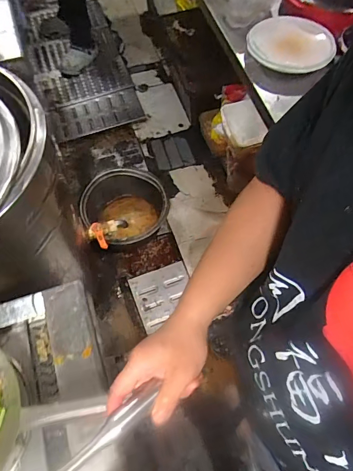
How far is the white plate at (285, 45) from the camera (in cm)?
106.9
